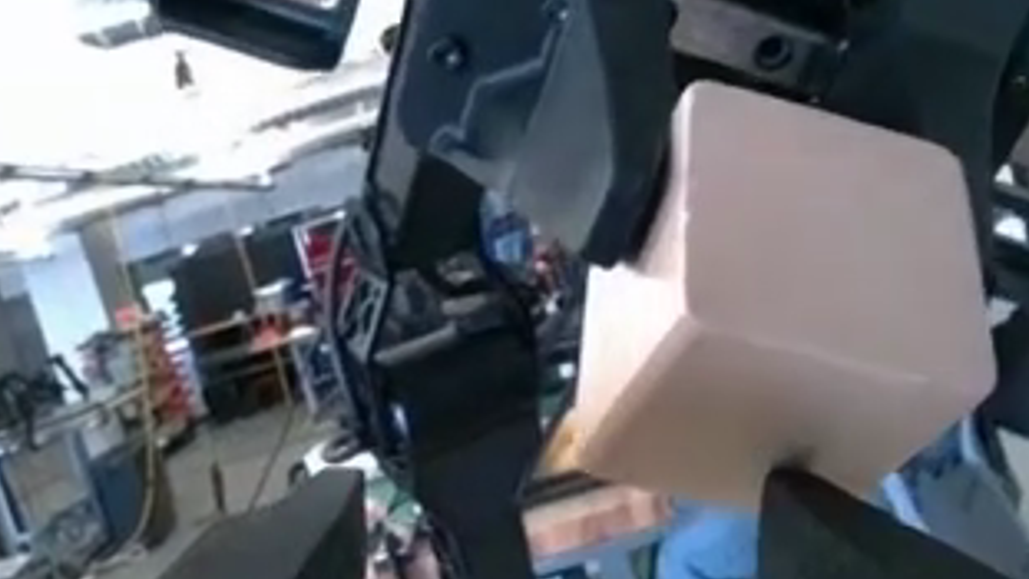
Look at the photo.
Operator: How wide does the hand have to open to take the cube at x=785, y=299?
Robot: 4.0 centimeters
